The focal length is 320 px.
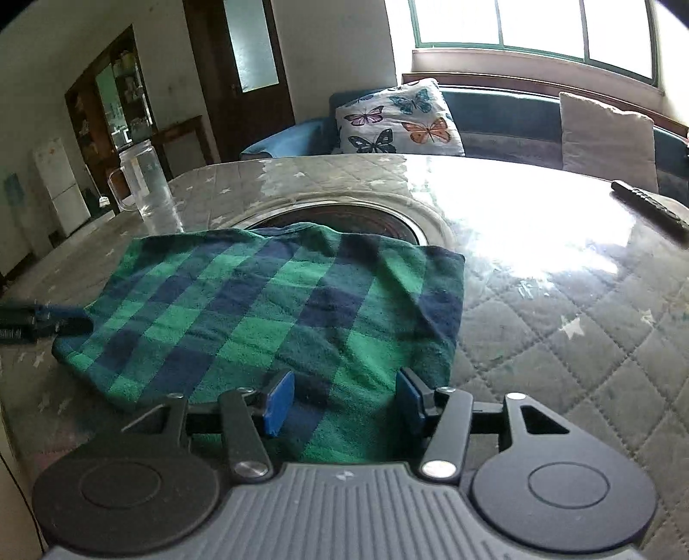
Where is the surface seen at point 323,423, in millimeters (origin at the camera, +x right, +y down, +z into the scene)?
(-11, 62, 152)

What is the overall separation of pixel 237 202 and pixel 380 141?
117.6 cm

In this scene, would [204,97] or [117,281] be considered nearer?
[117,281]

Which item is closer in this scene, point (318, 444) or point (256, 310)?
point (318, 444)

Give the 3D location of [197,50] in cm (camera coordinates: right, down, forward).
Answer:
(-124.6, -210.7, 186.7)

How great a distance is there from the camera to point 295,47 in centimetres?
163.2

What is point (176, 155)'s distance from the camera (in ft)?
8.78

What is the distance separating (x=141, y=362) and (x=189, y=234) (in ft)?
0.60

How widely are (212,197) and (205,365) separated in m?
0.42

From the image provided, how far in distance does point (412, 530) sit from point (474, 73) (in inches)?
91.26

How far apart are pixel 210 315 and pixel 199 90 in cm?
285.2

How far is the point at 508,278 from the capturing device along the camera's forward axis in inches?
9.65

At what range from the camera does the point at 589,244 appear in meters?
0.26

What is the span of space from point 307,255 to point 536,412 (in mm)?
242

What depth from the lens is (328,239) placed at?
0.30 m

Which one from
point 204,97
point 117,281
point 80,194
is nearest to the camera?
point 117,281

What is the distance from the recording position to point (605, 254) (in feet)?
0.82

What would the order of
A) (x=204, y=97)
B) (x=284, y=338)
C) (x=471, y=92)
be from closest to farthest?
(x=284, y=338)
(x=471, y=92)
(x=204, y=97)

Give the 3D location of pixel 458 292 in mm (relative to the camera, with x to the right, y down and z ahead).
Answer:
(78, -5, 212)

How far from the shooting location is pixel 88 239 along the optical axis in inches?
21.04

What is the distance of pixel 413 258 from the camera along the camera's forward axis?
0.24 meters

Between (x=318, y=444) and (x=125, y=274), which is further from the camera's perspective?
(x=125, y=274)

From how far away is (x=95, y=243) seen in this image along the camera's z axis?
495mm
